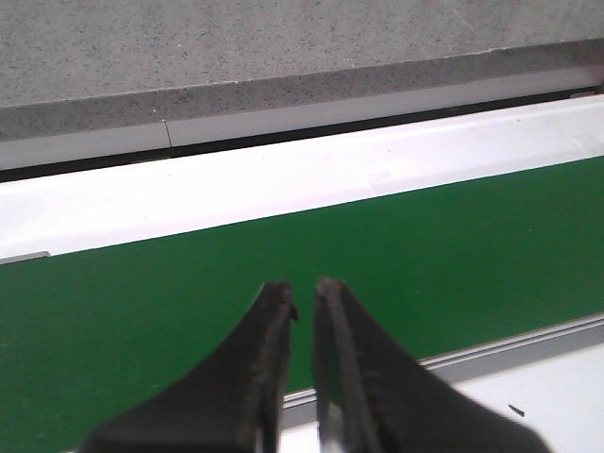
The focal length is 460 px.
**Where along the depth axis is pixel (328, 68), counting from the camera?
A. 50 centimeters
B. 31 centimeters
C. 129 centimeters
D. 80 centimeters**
A.

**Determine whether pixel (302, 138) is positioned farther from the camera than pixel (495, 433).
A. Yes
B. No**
A.

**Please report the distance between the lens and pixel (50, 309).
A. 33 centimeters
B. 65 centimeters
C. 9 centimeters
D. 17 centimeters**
A.

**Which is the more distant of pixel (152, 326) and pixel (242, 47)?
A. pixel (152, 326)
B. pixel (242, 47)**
B.

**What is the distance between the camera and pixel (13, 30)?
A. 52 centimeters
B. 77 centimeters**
A.

